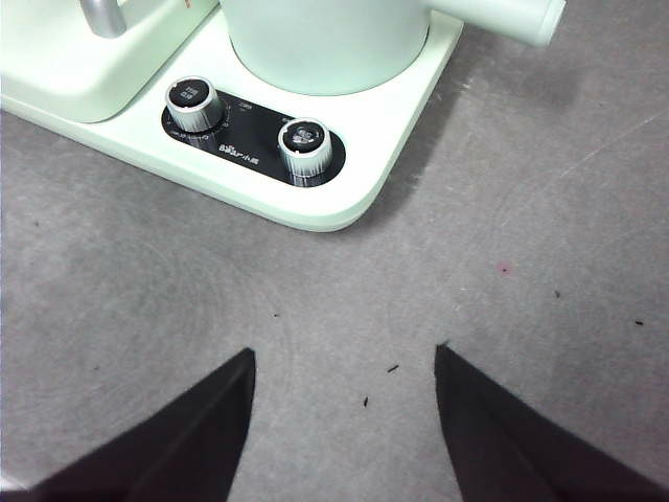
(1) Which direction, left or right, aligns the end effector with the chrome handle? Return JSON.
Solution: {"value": "left"}
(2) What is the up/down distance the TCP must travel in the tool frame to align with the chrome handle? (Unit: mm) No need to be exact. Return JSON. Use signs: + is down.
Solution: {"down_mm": -100}
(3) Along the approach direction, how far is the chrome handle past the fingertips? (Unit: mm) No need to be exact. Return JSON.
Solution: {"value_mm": 240}
